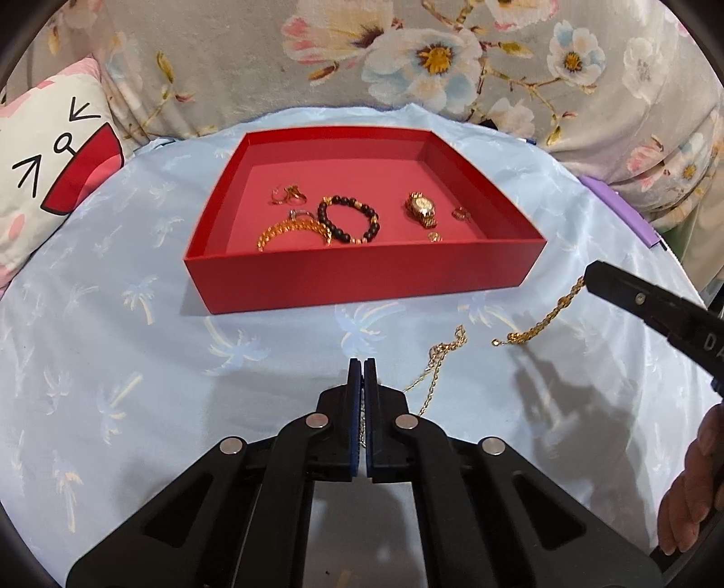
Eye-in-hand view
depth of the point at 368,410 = 8.6 centimetres
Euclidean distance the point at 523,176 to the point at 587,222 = 12.7 centimetres
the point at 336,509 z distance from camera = 9.9 centimetres
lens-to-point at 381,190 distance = 28.4 centimetres
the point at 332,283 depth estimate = 16.4 centimetres
